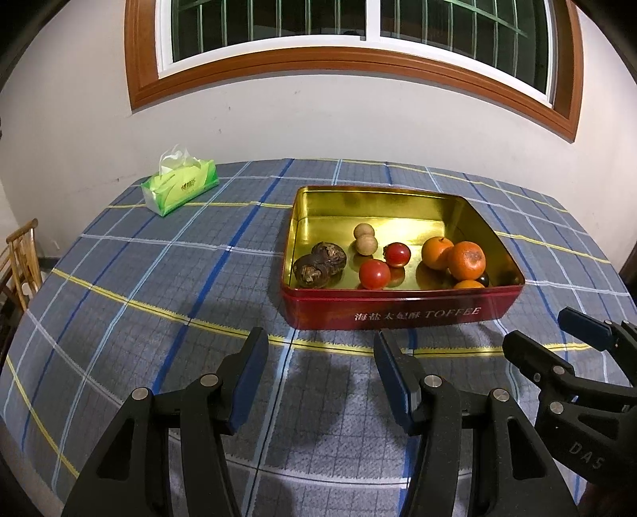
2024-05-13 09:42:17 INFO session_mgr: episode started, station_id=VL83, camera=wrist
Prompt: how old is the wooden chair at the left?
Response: The photo doesn't show how old the chair is.

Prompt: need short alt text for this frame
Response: Robot grippers facing a table indoors

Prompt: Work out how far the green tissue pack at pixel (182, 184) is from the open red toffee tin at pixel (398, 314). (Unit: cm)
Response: 39.4

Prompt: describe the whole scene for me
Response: A table with a blue plaid cloth stands by a pale wall under a wood-framed window with bars. On it are an open tin holding assorted fruit and a green pack of tissues. Black gripper jaws reach in from the bottom and right, and part of a wooden chair shows on the left.

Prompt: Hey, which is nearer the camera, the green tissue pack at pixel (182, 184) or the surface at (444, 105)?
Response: green tissue pack at pixel (182, 184)

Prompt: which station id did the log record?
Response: The log recorded station id VL83.

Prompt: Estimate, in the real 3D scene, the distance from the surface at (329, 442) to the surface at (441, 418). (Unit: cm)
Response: 11.9

